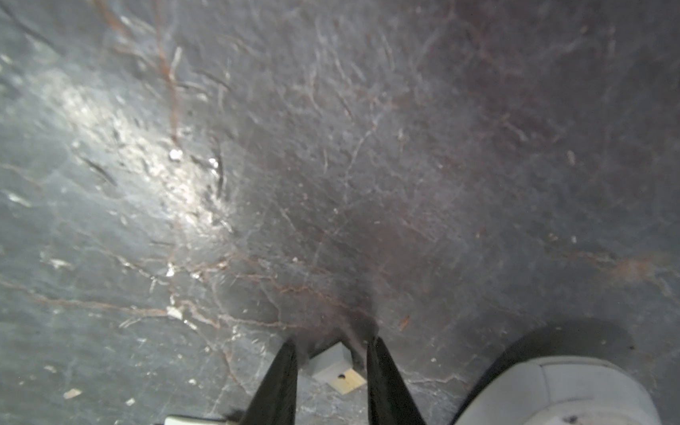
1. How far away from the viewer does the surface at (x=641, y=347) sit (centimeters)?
Roughly 12.2 cm from the viewpoint.
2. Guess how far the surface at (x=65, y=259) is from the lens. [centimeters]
Maybe 6.9 cm.
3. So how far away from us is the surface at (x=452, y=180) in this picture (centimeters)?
Its depth is about 7.5 cm.
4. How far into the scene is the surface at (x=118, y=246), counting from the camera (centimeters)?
It's 7.0 cm away.
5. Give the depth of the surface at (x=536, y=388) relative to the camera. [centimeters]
Close to 9.8 cm.
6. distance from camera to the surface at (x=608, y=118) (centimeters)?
Looks like 7.5 cm.
